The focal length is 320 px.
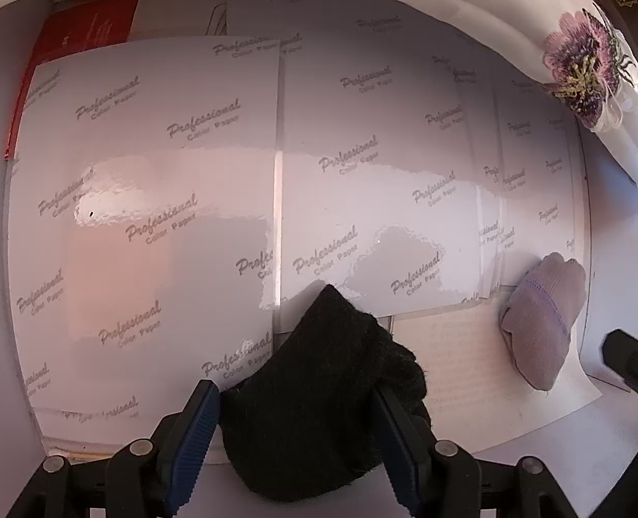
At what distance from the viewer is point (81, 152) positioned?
0.131 m

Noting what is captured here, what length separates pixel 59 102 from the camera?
0.406 ft

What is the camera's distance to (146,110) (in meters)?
0.140

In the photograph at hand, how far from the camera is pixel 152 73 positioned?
0.140 meters

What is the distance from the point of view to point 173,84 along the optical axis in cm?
14.4

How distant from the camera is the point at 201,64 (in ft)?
0.481

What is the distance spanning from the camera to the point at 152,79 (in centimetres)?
14.0

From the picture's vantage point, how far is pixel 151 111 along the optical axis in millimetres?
141
